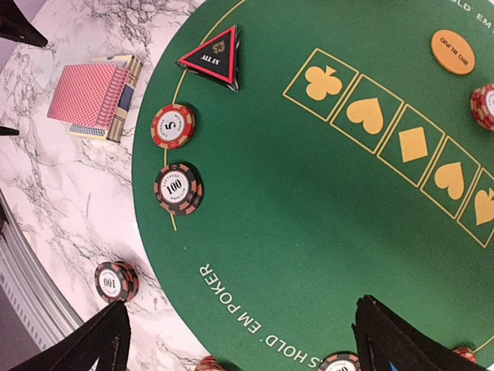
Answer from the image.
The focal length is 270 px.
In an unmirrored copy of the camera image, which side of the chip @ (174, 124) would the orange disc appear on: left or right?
right

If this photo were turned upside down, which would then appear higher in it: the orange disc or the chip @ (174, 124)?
the chip

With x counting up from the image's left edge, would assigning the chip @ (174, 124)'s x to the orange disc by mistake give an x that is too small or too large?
too small

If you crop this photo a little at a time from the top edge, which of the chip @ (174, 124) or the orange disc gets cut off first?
the orange disc

